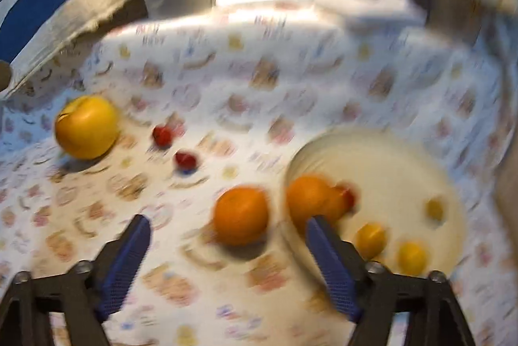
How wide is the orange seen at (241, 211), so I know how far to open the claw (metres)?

0.043 metres

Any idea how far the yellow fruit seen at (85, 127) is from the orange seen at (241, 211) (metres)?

0.208 metres

